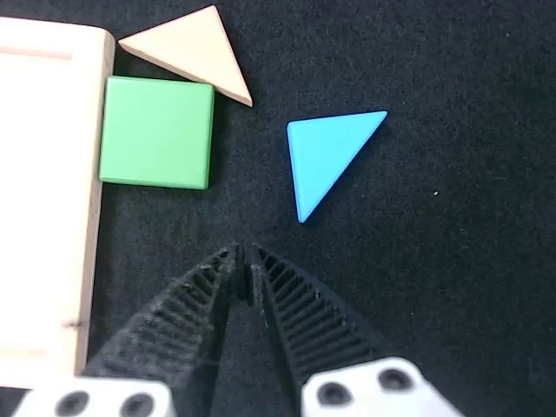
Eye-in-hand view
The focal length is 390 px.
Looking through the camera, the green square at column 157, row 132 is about 14 cm away.
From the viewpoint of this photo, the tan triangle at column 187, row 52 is 14 cm away.
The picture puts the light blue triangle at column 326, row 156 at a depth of 14 cm.
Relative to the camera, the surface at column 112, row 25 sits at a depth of 14 cm.
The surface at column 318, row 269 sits 14 cm from the camera.
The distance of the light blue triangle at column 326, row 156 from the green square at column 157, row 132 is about 6 cm.
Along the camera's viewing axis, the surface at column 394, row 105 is 14 cm out.
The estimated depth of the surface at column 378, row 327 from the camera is 14 cm.
